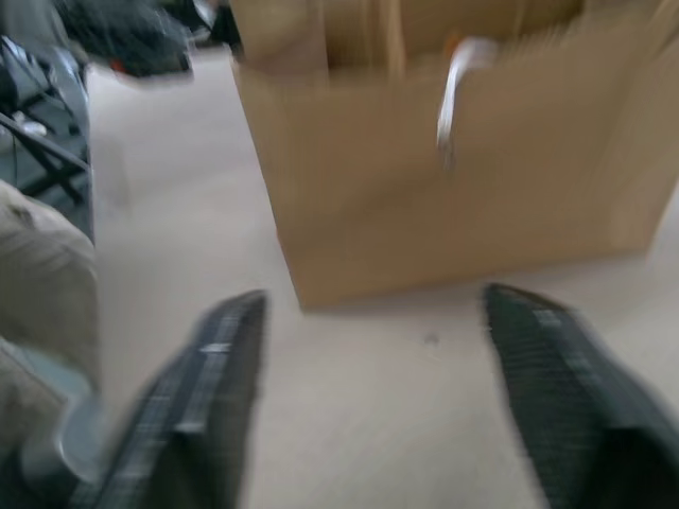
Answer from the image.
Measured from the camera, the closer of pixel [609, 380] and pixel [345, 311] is pixel [609, 380].
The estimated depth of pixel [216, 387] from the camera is 6 cm.
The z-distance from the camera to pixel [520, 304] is 8 cm.
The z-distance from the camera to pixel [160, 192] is 33 cm.
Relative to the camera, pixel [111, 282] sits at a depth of 27 cm.
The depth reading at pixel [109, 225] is 32 cm.
